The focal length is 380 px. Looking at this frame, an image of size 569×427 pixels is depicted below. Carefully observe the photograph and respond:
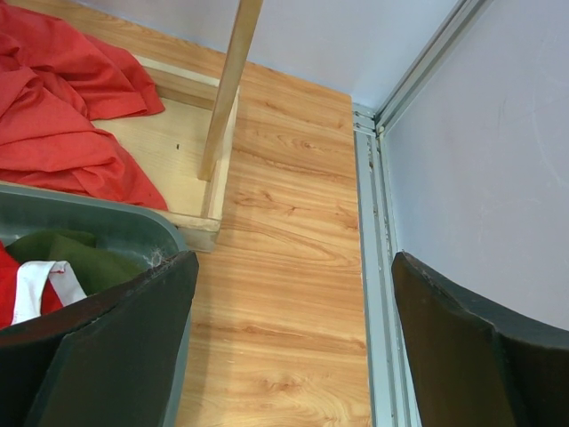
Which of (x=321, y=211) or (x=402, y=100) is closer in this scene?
(x=321, y=211)

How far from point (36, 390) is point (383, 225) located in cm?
57.0

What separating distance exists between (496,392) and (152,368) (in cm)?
8.8

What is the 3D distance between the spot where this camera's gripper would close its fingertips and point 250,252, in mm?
331

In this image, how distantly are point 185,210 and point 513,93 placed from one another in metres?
0.417

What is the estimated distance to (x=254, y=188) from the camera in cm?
52.6

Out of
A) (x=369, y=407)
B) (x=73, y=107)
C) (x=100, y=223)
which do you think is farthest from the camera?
(x=73, y=107)

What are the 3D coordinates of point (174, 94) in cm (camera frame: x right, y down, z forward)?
(-15.2, -16.5, 54.1)

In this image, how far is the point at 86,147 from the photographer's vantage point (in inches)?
17.10

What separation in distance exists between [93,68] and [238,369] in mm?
390

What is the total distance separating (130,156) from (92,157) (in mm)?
46

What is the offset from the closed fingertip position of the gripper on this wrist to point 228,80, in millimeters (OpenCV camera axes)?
(-55, -141, 205)

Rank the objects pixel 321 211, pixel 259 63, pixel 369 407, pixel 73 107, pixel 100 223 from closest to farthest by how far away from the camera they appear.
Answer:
pixel 100 223
pixel 369 407
pixel 73 107
pixel 321 211
pixel 259 63

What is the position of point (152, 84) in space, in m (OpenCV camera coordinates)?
(-0.174, -0.172, 0.516)

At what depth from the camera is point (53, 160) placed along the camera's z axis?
1.384 feet

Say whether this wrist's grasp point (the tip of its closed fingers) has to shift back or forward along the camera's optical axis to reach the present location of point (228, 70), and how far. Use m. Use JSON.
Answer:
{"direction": "forward", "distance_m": 0.197}

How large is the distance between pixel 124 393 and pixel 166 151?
17.37 inches

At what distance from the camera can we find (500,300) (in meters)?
0.396

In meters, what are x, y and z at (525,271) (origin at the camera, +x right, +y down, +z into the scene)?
(0.248, 0.060, 0.375)

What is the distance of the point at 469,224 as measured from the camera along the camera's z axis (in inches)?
18.26

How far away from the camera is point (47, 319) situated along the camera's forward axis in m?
0.086

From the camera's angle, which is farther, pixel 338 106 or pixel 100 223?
pixel 338 106

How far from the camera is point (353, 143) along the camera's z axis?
2.094ft

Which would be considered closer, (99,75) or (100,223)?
(100,223)

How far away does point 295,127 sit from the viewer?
60.9 cm

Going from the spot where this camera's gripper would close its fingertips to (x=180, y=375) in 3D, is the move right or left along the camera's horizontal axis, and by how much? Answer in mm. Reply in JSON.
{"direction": "left", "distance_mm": 90}

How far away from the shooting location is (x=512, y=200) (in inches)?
16.07
